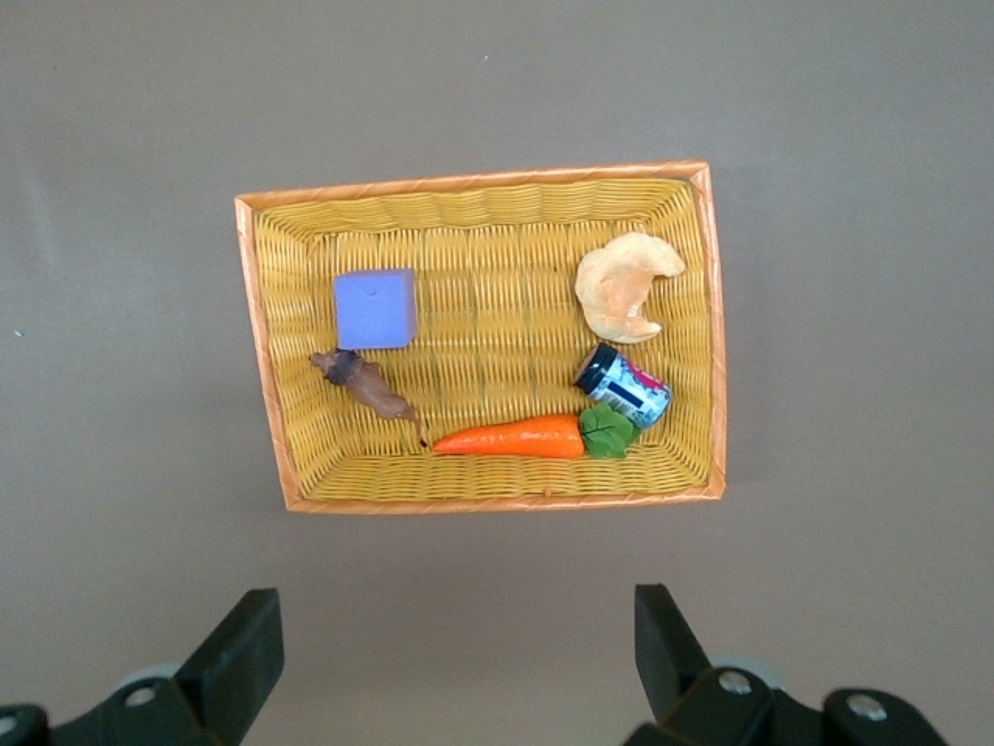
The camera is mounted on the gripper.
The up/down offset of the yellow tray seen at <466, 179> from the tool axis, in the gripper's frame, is 17.9 cm up.
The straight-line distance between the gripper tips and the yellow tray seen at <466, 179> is 38.5 cm.
